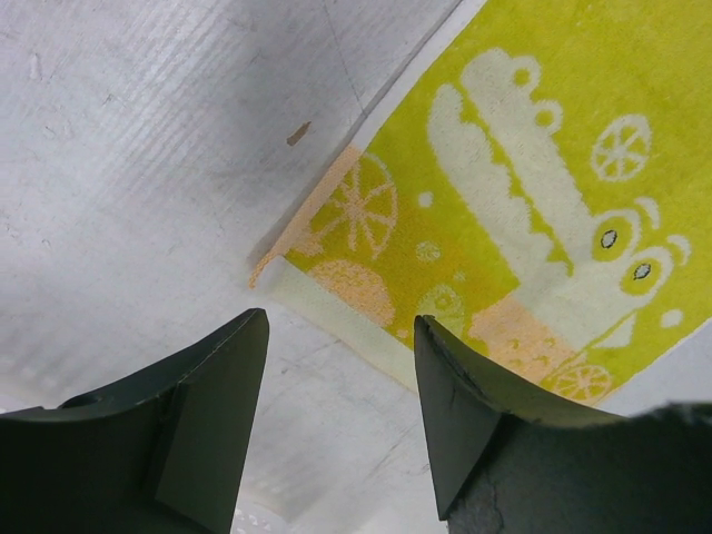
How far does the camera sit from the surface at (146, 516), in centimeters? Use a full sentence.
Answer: The surface at (146, 516) appears at a camera distance of 7.2 cm.
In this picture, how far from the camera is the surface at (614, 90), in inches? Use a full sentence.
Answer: Seen from the camera, the surface at (614, 90) lies at a depth of 7.3 in.
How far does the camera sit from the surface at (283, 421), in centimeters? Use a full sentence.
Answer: From where the picture was taken, the surface at (283, 421) is about 25.0 cm away.
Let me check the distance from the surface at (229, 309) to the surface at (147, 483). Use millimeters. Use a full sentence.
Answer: As the crow flies, the surface at (229, 309) to the surface at (147, 483) is 145 mm.
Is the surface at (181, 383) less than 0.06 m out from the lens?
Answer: no
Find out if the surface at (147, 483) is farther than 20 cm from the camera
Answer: no
